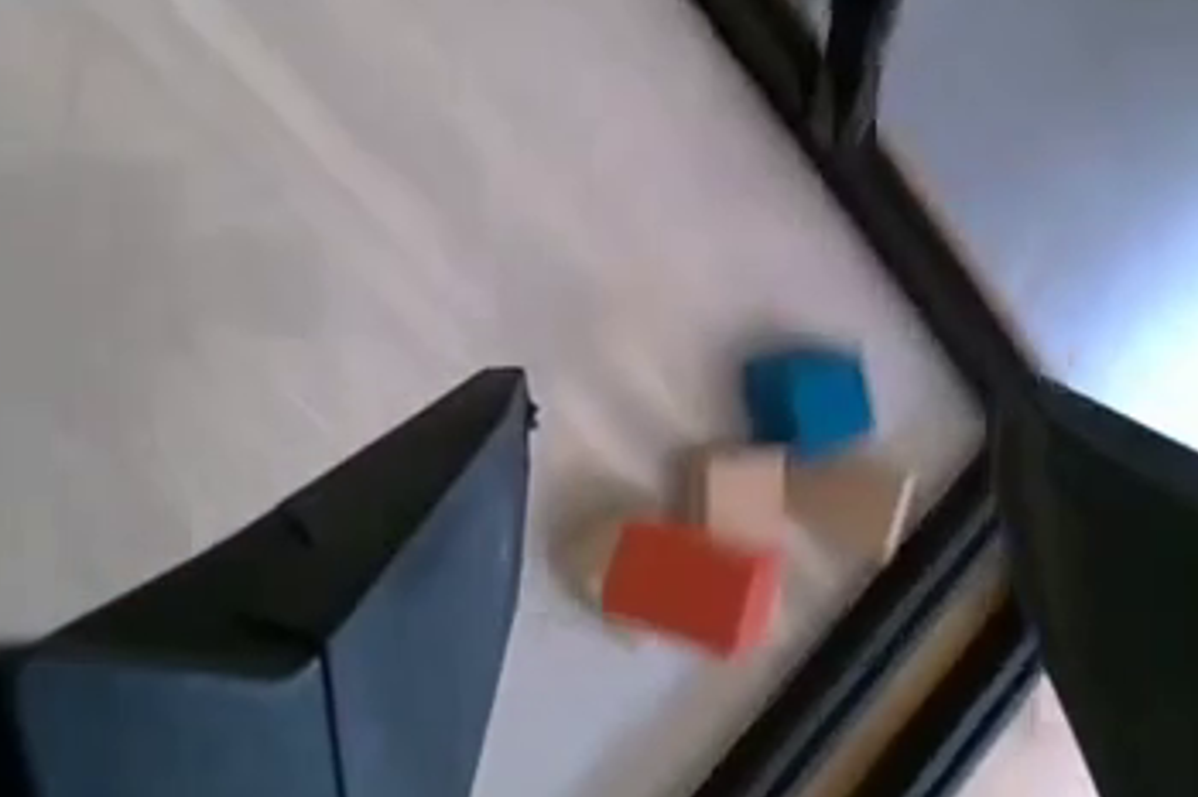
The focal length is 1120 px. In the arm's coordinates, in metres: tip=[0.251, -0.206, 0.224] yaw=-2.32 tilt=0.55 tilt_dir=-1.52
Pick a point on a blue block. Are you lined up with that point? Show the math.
Blue block: at (806, 384)
Spot straight below the gripper: (368, 325)
Error right in the image ≈ 0.143 m
Error up in the image ≈ -0.021 m
Image right, in the arm's axes = (cos(yaw), sin(yaw)) = (cos(-2.32), sin(-2.32)) = (-0.681, -0.732)
Image up, in the arm's axes = (-sin(yaw), cos(yaw)) = (0.732, -0.681)
Move = error right × image right + error up × image up = 0.143 × (-0.681, -0.732) + (-0.021) × (0.732, -0.681) = (-0.113, -0.090) m
Goal = tip + move = (0.251, -0.206) + (-0.113, -0.090) = (0.138, -0.296) m
Length of the move = √((-0.113)² + (-0.090)²) = 0.144 m
Lined up (within 0.02 m)? 0.144 ≥ 0.02, so no
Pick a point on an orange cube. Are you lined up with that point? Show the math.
Orange cube: at (693, 586)
Spot straight below the gripper: (368, 325)
Error right in the image ≈ 0.093 m
Error up in the image ≈ -0.080 m
Image right, in the arm's axes = (cos(yaw), sin(yaw)) = (cos(-2.32), sin(-2.32)) = (-0.681, -0.732)
Image up, in the arm's axes = (-sin(yaw), cos(yaw)) = (0.732, -0.681)
Move = error right × image right + error up × image up = 0.093 × (-0.681, -0.732) + (-0.080) × (0.732, -0.681) = (-0.122, -0.014) m
Goal = tip + move = (0.251, -0.206) + (-0.122, -0.014) = (0.129, -0.220) m
Length of the move = √((-0.122)² + (-0.014)²) = 0.123 m
Lined up (within 0.02 m)? 0.123 ≥ 0.02, so no
